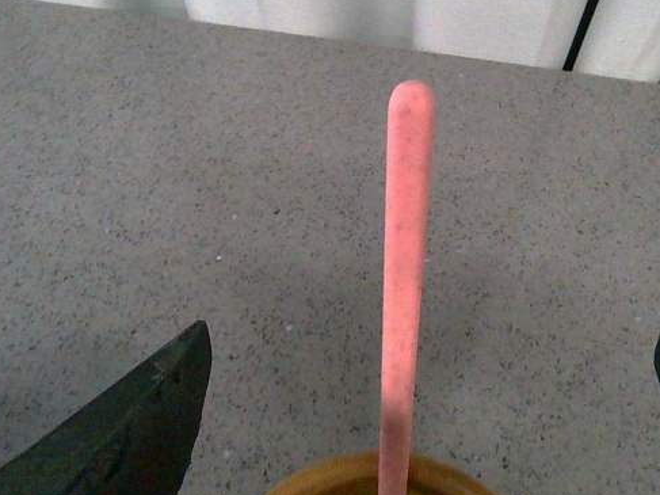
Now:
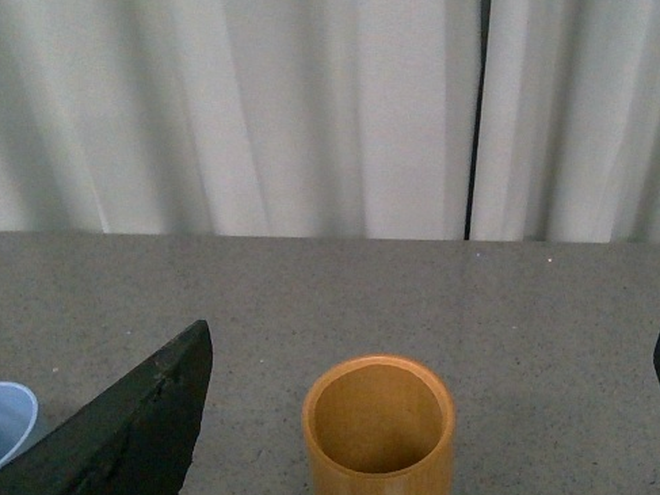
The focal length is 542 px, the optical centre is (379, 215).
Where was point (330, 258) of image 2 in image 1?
[350, 79]
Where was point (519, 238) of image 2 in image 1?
[656, 78]
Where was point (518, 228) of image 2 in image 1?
[657, 66]
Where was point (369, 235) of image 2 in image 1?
[417, 46]
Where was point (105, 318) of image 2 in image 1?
out of view
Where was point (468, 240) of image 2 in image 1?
[572, 72]
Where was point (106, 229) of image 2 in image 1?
out of view
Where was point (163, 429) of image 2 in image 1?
on the gripper
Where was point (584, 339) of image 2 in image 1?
out of view
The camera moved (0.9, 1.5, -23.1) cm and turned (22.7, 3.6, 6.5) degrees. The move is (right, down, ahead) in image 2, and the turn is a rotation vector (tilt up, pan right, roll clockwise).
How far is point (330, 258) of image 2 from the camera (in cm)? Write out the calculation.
In image 1: (350, 79)
Lens distortion: small
With the camera's turn undone = (350, 79) rotated by (-22.7, -3.6, -6.5) degrees = (313, 303)
Parallax in y = 303 - 258 = 45 px
Pixels from centre = 303 - 215 = 88 px
Depth = (focal length × move down - pixels from centre × move ahead) / parallax = (542 × 1.5 - 88 × (-23.1)) / 45 = (813 - (-2032.8)) / 45 = 2845.8 / 45 = 63.2 cm
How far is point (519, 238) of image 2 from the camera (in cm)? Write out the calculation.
In image 1: (656, 78)
Lens distortion: small
With the camera's turn undone = (656, 78) rotated by (-22.7, -3.6, -6.5) degrees = (603, 270)
Parallax in x = 603 - 519 = 84 px
Pixels from centre = 603 - 379 = 224 px
Depth = (focal length × move right - pixels from centre × move ahead) / parallax = (542 × 0.9 - 224 × (-23.1)) / 84 = (487.8 - (-5174.4)) / 84 = 5662.2 / 84 = 67.4 cm
